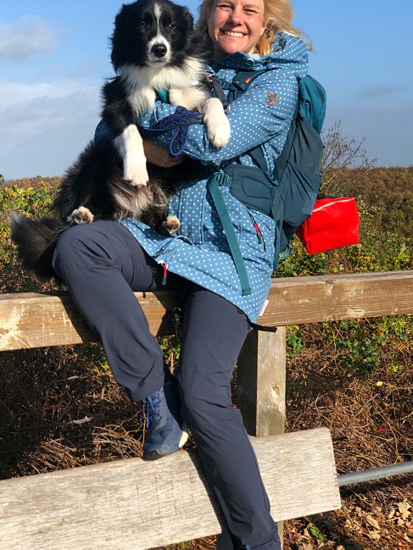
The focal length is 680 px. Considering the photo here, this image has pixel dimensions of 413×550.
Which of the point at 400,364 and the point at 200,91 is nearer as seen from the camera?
the point at 200,91

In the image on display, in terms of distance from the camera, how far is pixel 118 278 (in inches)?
79.3

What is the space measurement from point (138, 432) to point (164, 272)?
1765 millimetres

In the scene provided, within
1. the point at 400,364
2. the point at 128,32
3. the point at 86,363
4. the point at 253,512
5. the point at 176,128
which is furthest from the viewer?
the point at 400,364

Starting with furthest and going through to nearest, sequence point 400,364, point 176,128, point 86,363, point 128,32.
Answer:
point 400,364, point 86,363, point 128,32, point 176,128

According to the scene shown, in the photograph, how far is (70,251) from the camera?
200cm

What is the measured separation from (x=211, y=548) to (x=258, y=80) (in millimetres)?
2279

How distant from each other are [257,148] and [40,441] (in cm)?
199

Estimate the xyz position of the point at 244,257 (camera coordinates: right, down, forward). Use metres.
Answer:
(0.12, -0.06, 2.18)

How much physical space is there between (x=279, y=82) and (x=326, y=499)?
1402 millimetres

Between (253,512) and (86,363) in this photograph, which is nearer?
(253,512)

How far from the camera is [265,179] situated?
232 cm

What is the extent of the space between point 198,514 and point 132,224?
3.09 feet

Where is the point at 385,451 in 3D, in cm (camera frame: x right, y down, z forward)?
(109, 107, 417)

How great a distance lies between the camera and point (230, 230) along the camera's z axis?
216 cm

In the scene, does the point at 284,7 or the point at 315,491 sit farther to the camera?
the point at 284,7

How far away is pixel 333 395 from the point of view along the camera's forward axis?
4193 mm

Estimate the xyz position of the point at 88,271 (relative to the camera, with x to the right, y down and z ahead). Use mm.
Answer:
(-341, -10, 1978)

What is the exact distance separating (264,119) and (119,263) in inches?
26.8

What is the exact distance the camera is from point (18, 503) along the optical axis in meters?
1.82

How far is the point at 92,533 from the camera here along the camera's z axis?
6.21ft

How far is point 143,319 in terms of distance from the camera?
2.00 metres

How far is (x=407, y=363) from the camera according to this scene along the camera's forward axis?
4.36 meters
